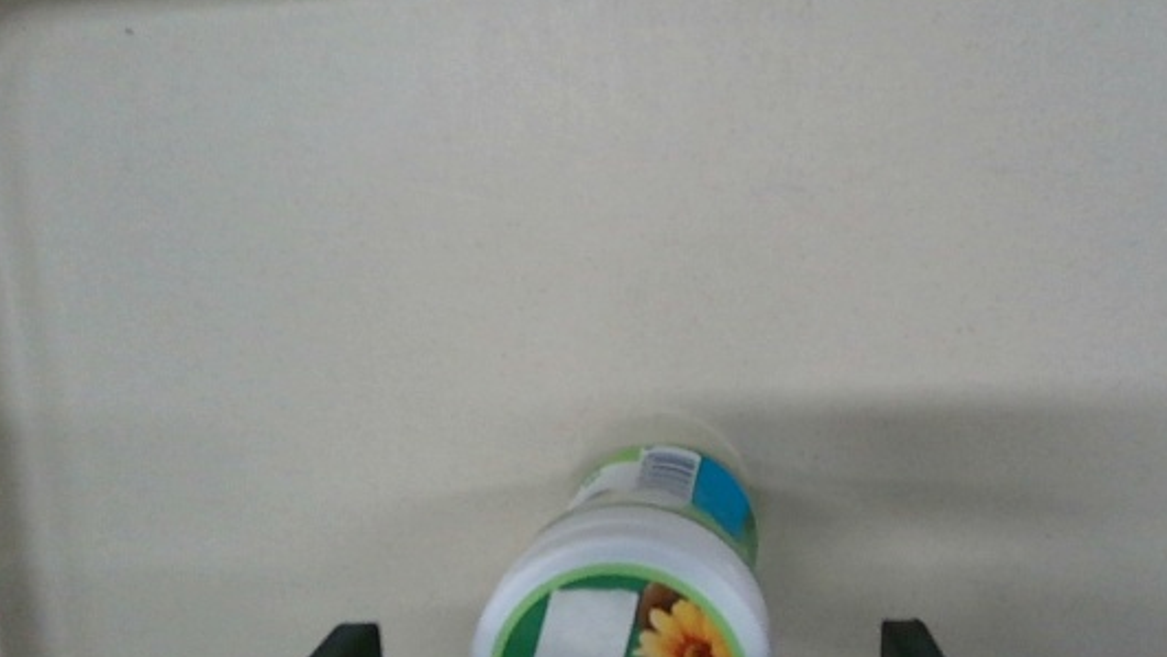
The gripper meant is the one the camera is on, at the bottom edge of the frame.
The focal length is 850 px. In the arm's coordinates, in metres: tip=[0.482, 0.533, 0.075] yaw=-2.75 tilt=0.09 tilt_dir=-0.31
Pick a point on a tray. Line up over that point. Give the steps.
Tray: pixel (965, 194)
Spot straight below the gripper: (636, 628)
Offset right in the picture ≈ 0.078 m
Offset up in the picture ≈ 0.085 m
Picture right, in the arm's axes = (cos(yaw), sin(yaw)) = (cos(-2.75), sin(-2.75)) = (-0.924, -0.382)
Picture up, in the arm's axes = (-sin(yaw), cos(yaw)) = (0.382, -0.924)
Move = offset right · picture right + offset up · picture up = 0.078 · (-0.924, -0.382) + 0.085 · (0.382, -0.924) = (-0.040, -0.108) m
Target = tip + move = (0.482, 0.533) + (-0.040, -0.108) = (0.442, 0.425) m
Length of the move = √((-0.040)² + (-0.108)²) = 0.115 m
Lined up already (within 0.02 m)? 0.115 ≥ 0.02, so no
